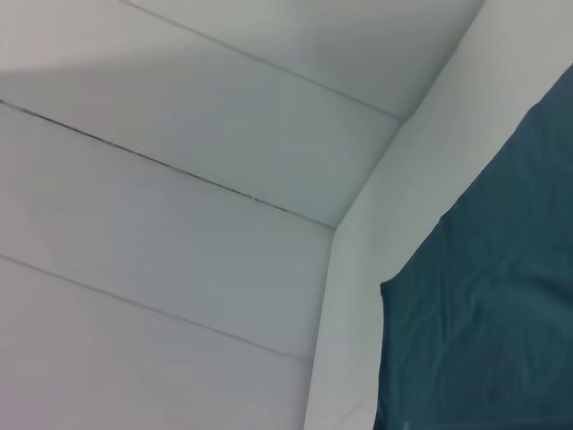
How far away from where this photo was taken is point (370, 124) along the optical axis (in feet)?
3.841

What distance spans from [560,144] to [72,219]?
100.3 cm

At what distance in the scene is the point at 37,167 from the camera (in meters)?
1.257

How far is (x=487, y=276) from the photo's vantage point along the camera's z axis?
58.8cm

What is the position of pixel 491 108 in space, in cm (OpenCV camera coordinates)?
(27.0, -14.7, 73.9)

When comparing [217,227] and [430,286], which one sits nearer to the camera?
[430,286]

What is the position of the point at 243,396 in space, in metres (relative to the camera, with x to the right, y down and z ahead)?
(-0.098, 0.360, 1.097)

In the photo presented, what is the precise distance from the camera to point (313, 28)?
3.412ft

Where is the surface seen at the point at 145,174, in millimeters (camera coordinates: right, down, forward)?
(-359, -106, 1336)

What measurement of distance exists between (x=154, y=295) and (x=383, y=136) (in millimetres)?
602

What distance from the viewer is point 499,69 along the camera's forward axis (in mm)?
766

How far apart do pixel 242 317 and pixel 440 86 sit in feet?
2.068

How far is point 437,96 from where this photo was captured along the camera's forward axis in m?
1.000

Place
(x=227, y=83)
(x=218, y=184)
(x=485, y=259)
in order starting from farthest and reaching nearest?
(x=218, y=184) > (x=227, y=83) > (x=485, y=259)

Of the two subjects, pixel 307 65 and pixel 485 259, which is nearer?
pixel 485 259

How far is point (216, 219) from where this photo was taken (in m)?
1.327

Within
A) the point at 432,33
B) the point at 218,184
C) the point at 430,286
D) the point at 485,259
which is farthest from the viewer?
the point at 218,184

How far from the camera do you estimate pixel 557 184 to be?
0.522m

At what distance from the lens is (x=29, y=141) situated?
128.8 cm

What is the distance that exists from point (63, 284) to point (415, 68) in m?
0.826

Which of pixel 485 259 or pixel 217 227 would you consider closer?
pixel 485 259

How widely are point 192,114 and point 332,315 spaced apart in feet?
1.808

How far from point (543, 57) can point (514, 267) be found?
0.271 m
